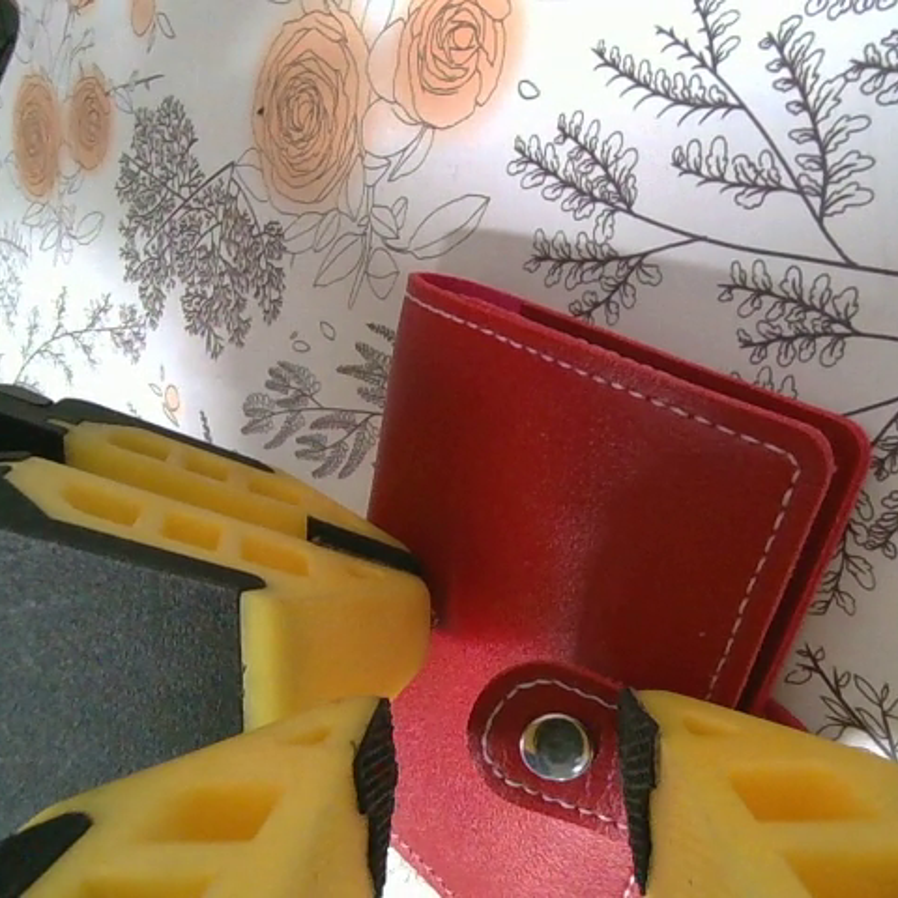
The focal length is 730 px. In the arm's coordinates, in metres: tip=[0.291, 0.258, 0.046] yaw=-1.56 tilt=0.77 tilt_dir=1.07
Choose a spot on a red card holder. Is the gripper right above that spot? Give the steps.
Red card holder: at (618, 513)
Spot straight below the gripper: (557, 697)
Offset right in the picture ≈ 0.008 m
Offset up in the picture ≈ 0.027 m
Picture right, in the arm's axes = (cos(yaw), sin(yaw)) = (cos(-1.56), sin(-1.56)) = (0.011, -1.000)
Picture up, in the arm's axes = (-sin(yaw), cos(yaw)) = (1.000, 0.011)
Move = offset right × picture right + offset up × picture up = 0.008 × (0.011, -1.000) + 0.027 × (1.000, 0.011) = (0.027, -0.008) m
New position = tip + move = (0.291, 0.258) + (0.027, -0.008) = (0.318, 0.250) m
Distance to move = √(0.027² + (-0.008)²) = 0.028 m
Lined up (within 0.02 m)? 0.028 ≥ 0.02, so no
